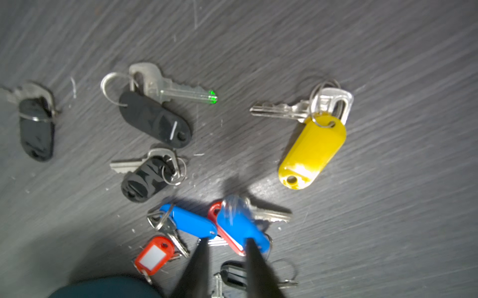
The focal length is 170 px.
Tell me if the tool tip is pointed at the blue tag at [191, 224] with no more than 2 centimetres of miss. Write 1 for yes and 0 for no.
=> 0
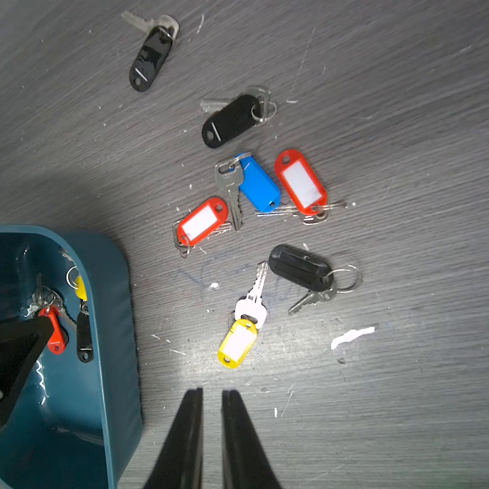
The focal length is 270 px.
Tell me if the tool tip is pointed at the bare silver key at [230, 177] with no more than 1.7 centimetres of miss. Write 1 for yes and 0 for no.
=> 0
